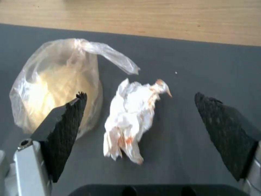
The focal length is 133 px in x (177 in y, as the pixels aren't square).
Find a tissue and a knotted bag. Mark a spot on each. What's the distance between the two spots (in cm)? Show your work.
Tissue: at (132, 119), depth ≈ 12.6 cm
Knotted bag: at (54, 86), depth ≈ 12.4 cm
Offset across the image ≈ 7.7 cm
Depth offset = 12.6 - 12.4 = 0.2 cm
Straight-line distance = √(offset across the image² + depth offset²) = √(7.7² + 0.2²) = 7.7 cm
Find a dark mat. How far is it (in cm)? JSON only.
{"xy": [207, 70], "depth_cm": 17.7}
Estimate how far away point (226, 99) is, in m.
0.154
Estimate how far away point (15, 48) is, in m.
0.257
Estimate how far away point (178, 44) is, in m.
0.210
